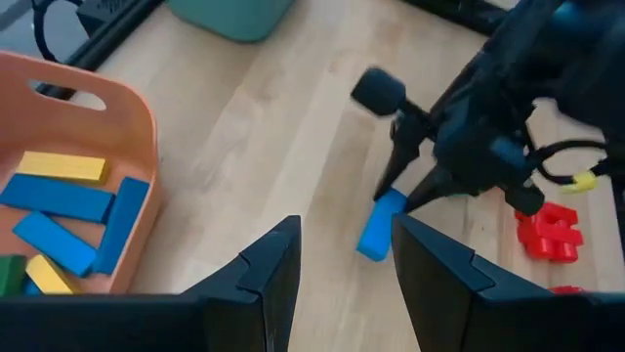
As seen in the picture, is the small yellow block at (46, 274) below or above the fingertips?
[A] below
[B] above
A
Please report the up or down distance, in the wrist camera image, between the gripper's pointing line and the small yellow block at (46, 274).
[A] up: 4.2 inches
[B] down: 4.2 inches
B
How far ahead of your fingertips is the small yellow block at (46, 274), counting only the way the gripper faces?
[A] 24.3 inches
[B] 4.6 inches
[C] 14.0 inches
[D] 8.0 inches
B
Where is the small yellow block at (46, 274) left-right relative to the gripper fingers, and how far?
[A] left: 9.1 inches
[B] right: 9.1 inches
A
